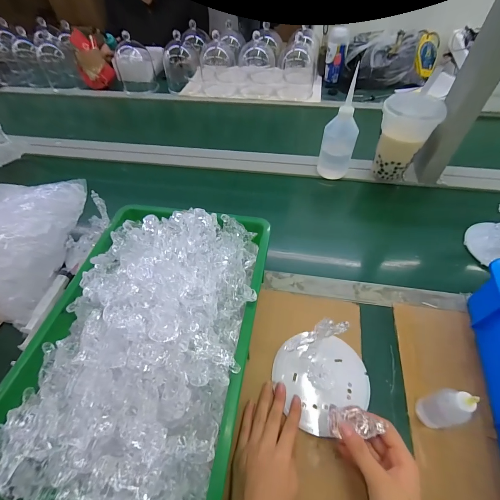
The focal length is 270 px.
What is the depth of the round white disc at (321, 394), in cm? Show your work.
Edges: (325, 337), (324, 437)
Physical span ≈ 14.0 cm
Span in the image = √((325 - 324)² + (437 - 337)²) = 100 px
Depth = focal length × physical span / span in the image = 270 × 14.0 / 100 = 37.8 cm
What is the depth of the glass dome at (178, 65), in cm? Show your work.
Edges: (174, 30), (181, 90)
Physical span ≈ 21.9 cm
Span in the image = √((181 - 174)² + (90 - 30)²) = 60 px
Depth = focal length × physical span / span in the image = 270 × 21.9 / 60 = 98.5 cm
